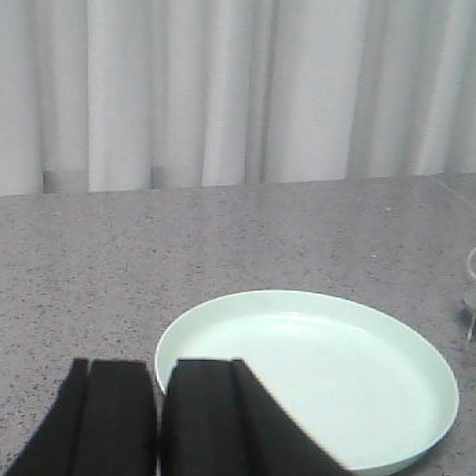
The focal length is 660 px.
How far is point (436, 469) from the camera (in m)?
0.376
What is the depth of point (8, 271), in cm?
59.7
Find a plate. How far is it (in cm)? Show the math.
Position in the image: (360, 382)
Opposite edges: (187, 312), (448, 429)
Span in pixels = √((448 - 187)² + (429 - 312)²) = 286 px
True span ≈ 18.9 cm
Depth = focal length × true span / span in pixels = 660 × 18.9 / 286 = 43.6 cm
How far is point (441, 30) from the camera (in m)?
0.747
